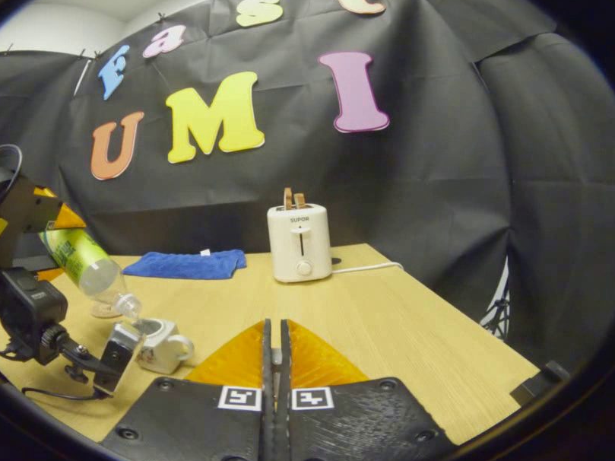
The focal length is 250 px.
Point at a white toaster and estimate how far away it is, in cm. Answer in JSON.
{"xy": [296, 225], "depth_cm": 49.3}
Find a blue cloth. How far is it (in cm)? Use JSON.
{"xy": [181, 267], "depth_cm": 65.1}
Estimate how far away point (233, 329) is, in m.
0.336
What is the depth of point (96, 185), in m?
0.906
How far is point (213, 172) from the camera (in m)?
0.774
